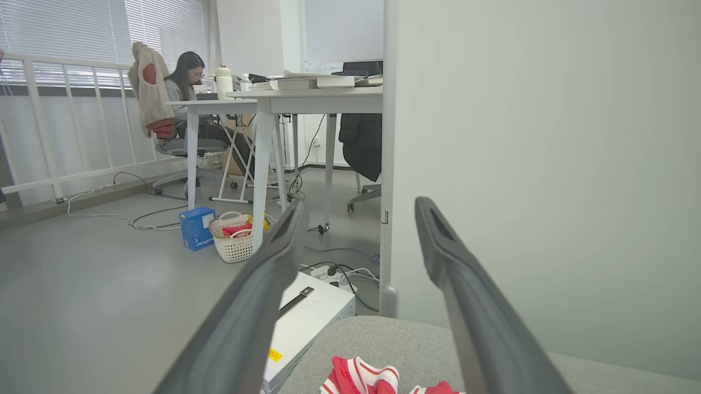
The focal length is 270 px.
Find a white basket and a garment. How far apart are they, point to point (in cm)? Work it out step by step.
White basket: at (234, 248), depth ≈ 126.7 cm
Garment: at (147, 74), depth ≈ 184.3 cm
Gap across the image ≈ 140.8 cm
Depth gap = 184.3 - 126.7 = 57.6 cm
Total distance = √(gap across the image² + depth gap²) = √(140.8² + 57.6²) = 152.1 cm
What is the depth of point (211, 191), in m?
2.387
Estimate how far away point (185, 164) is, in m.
2.798
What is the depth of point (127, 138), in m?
2.290
